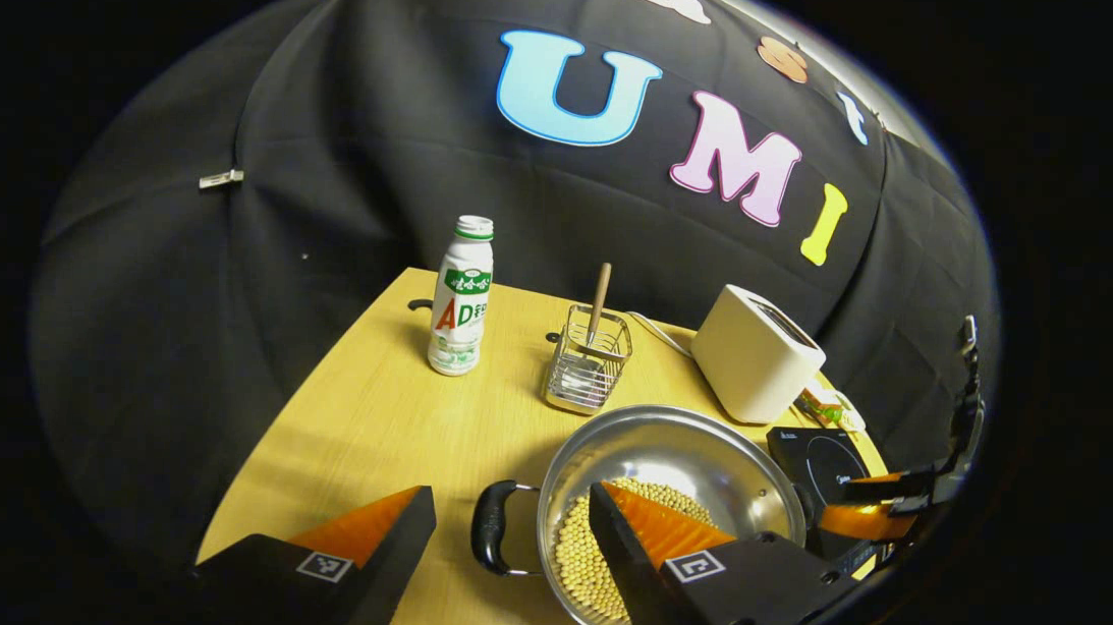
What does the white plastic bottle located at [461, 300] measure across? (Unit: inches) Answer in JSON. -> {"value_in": 2}
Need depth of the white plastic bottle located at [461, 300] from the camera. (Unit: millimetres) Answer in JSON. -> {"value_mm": 319}
